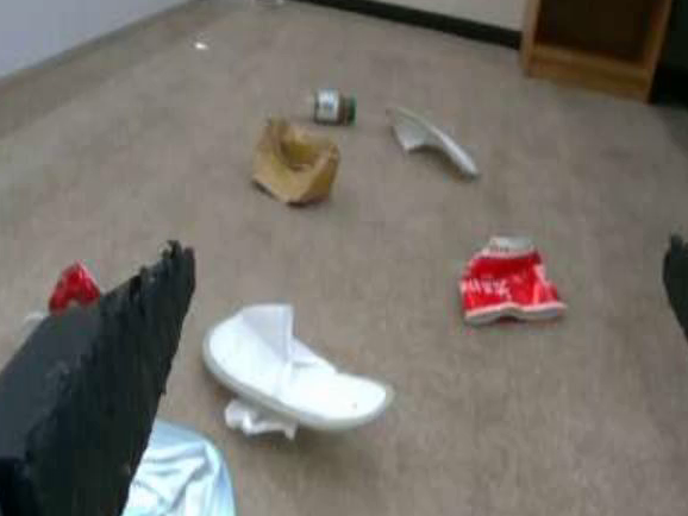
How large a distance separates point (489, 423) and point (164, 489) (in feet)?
1.176

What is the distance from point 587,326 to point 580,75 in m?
1.156

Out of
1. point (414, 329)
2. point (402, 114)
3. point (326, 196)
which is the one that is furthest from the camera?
point (402, 114)

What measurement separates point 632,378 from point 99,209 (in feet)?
2.683

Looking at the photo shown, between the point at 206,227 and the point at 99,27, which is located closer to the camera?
the point at 206,227

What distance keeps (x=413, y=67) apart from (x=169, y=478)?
138.2cm

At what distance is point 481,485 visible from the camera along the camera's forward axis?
1.957 feet

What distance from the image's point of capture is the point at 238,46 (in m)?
1.699

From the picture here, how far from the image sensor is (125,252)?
86.0cm

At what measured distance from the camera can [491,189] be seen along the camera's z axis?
1.154 meters

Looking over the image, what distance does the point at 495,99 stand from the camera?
5.296ft

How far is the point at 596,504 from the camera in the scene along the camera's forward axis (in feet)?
1.930

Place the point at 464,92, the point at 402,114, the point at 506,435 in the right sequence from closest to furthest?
the point at 506,435, the point at 402,114, the point at 464,92

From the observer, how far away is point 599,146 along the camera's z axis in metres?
1.409

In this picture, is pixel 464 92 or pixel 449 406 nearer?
pixel 449 406

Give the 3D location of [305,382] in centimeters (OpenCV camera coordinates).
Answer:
(-4.0, 9.9, 61.5)

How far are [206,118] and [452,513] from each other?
0.917 m

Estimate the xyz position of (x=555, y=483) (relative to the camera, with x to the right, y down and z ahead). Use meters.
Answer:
(0.229, 0.183, 0.606)

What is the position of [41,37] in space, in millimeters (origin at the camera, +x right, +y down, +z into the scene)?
(-668, -368, 1333)

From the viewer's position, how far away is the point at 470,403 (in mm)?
687

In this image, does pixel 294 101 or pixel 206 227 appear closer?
pixel 206 227

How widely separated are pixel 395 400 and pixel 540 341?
0.800ft

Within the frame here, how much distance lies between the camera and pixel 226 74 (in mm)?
1508
